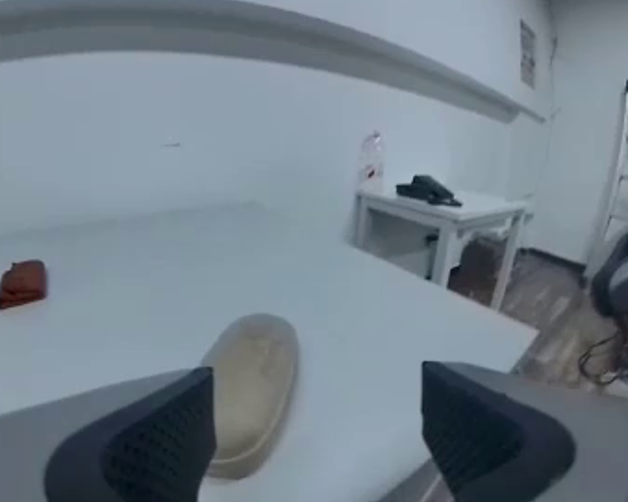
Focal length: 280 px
**distance camera point x=538, y=226
Answer in centimetres. Digits only.**
252.4

**distance camera point x=258, y=230
Answer in centimetres. Digits only.**
73.7

**distance camera point x=565, y=82
Answer in centimetres. Digits only.**
194.7

**distance camera point x=356, y=380
Answer in centimetres. Digits only.**
25.8

**distance camera point x=278, y=13
Answer in centimetres. Digits only.**
82.0

**distance camera point x=336, y=421
Answer in centimetres. Digits only.**
21.5

**How much distance separates the camera from point x=365, y=317? Answer in centimetres. Digits only.**
36.3

